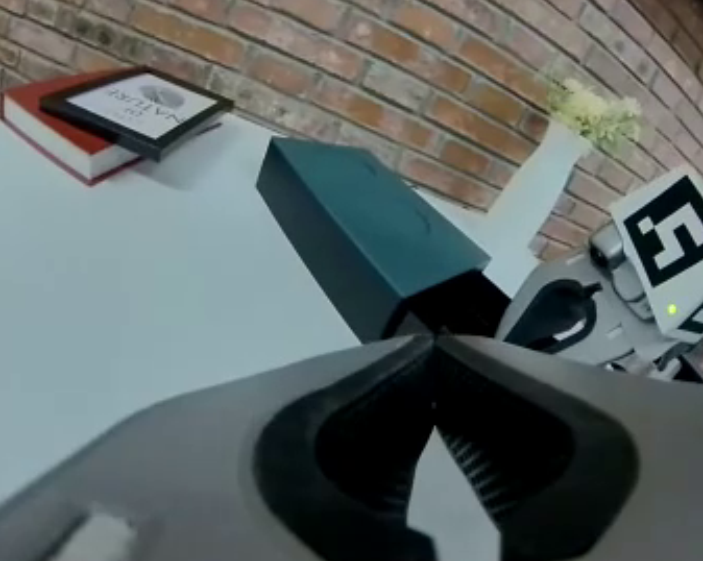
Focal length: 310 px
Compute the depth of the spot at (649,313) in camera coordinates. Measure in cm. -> around 14.3 cm
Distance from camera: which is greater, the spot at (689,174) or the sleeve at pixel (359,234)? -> the sleeve at pixel (359,234)
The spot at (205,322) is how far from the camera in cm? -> around 23.2 cm
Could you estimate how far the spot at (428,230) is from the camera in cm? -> around 31.6 cm
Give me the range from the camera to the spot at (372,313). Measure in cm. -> around 25.4 cm
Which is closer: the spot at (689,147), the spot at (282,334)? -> the spot at (282,334)
